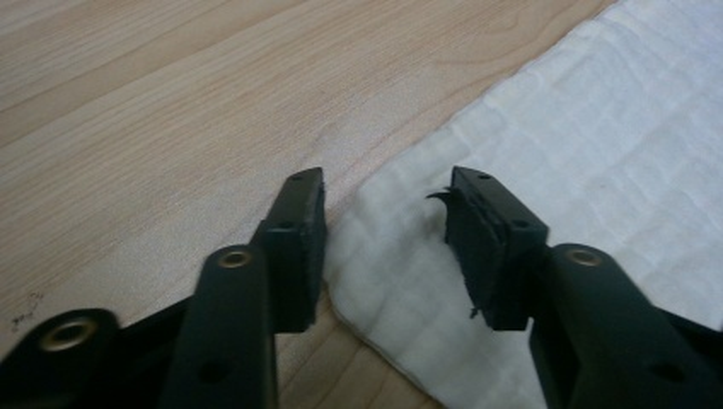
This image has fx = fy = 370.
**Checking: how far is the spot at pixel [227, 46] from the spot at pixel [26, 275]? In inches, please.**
3.8

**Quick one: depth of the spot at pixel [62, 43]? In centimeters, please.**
13.5

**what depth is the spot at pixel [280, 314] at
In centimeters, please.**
7.7

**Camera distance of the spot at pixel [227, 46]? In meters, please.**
0.136

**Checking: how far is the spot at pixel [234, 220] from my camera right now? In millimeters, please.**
112

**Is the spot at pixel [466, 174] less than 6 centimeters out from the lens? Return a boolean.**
False

